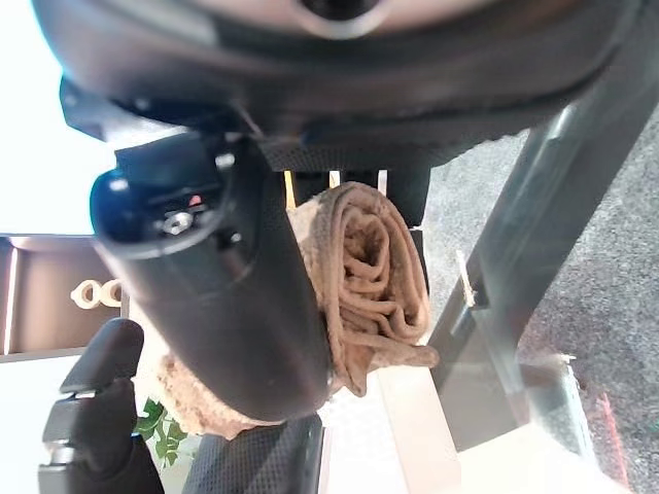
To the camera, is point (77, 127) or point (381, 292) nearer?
point (77, 127)

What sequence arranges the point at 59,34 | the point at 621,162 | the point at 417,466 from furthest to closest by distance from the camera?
the point at 417,466
the point at 621,162
the point at 59,34

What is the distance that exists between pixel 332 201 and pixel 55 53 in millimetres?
61

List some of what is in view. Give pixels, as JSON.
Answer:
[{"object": "cloth", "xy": [366, 283]}]

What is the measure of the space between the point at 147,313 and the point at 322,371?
4.5cm

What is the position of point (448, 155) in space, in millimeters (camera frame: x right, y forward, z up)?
(28, 71, 23)

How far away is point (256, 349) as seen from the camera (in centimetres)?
6.7

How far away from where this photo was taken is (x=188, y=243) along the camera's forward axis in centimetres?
4.7

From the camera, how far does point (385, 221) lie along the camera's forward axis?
10.0 centimetres

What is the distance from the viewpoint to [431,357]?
0.11m

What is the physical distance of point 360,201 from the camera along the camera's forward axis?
0.09 m

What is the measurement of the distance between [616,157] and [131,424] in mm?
297

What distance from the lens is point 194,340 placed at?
62 millimetres

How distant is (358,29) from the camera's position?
39 millimetres

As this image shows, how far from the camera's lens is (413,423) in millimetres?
258

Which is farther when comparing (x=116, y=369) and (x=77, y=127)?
(x=116, y=369)

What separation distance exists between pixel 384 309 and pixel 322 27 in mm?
74

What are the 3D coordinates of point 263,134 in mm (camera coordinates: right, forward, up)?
(-11, 53, 21)
